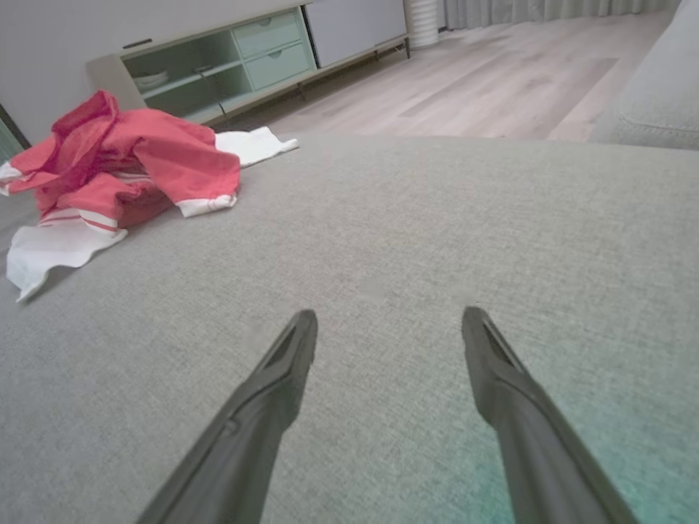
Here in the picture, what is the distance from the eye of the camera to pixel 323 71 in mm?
2235

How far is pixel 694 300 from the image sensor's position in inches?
4.66

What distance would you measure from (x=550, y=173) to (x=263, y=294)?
0.193 meters

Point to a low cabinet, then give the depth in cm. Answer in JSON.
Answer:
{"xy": [245, 51], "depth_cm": 191.2}

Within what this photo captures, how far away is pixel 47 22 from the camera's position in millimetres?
1621

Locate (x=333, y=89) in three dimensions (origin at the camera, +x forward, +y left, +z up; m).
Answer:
(2.478, 0.101, 1.136)

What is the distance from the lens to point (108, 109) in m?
0.363

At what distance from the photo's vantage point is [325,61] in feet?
7.315

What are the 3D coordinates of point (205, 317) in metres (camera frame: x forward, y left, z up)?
(0.198, 0.076, -0.030)

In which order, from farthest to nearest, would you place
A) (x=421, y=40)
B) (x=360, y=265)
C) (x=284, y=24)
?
1. (x=421, y=40)
2. (x=284, y=24)
3. (x=360, y=265)

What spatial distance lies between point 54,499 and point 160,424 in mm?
50

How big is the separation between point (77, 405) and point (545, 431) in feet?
0.696

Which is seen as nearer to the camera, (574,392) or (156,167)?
(574,392)

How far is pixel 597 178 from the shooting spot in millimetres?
207

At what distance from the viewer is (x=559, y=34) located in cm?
236.4

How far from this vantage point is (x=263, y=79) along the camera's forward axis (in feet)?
6.602

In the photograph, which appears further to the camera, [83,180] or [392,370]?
[83,180]
